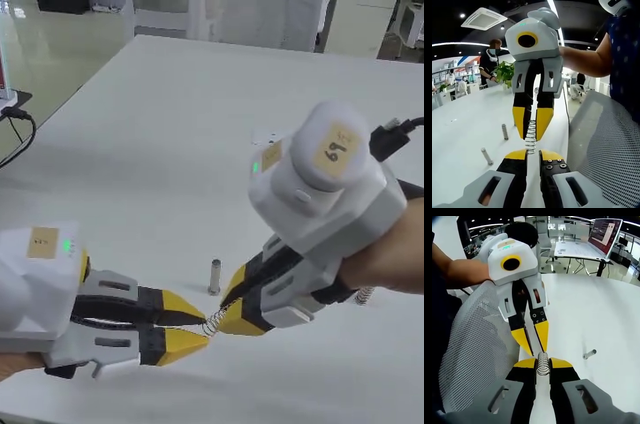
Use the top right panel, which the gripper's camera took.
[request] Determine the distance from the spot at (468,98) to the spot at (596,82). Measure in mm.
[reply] Somewhere around 4511 millimetres.
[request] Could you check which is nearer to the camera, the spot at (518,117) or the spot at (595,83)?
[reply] The spot at (518,117), by the look of it.
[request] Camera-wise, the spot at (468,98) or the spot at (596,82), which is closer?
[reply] Closer: the spot at (468,98)
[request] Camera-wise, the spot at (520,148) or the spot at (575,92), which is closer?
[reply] The spot at (520,148) is nearer the lens.
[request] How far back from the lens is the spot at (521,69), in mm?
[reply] Roughly 145 millimetres from the viewpoint.
